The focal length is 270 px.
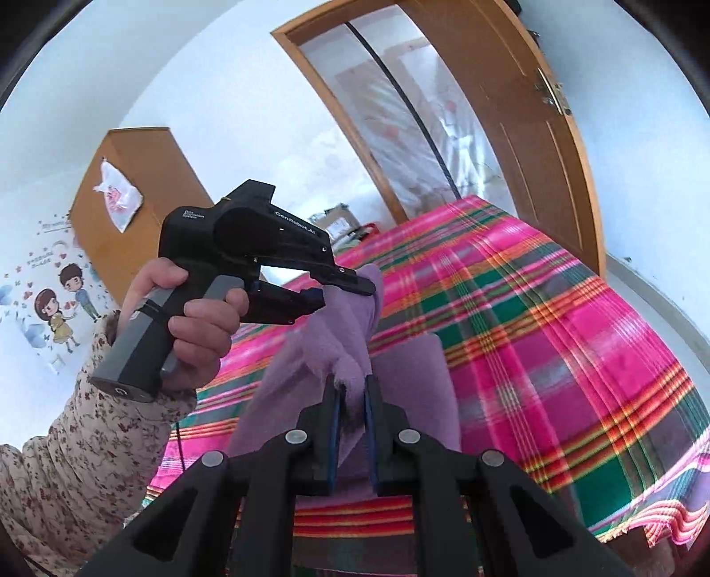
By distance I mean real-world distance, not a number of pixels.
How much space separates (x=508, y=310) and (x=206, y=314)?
0.272 metres

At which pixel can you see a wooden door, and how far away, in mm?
(528, 147), 899 mm

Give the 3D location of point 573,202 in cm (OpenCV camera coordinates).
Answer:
(88.5, -43.7, 76.1)

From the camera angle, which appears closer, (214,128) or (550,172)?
(550,172)

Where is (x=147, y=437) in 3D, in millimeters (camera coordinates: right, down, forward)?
(-163, 100, 153)

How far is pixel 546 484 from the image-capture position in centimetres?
10.9

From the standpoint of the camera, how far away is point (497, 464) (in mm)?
62

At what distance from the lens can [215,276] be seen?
6.85 inches

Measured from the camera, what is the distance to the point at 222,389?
1.548 ft

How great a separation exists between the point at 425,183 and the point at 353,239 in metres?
0.701

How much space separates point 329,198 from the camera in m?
1.500

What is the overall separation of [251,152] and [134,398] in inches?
66.40

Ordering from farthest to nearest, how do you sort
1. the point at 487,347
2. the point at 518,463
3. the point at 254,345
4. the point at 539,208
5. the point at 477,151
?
1. the point at 477,151
2. the point at 539,208
3. the point at 254,345
4. the point at 487,347
5. the point at 518,463

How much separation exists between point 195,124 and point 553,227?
2.222 m

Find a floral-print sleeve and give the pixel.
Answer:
(88, 452)

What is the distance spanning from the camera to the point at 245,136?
131.6 centimetres

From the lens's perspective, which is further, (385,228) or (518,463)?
(385,228)

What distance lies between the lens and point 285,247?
19.8cm

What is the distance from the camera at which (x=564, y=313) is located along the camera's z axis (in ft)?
0.657

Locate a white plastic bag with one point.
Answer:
(117, 200)

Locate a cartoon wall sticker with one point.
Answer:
(62, 306)
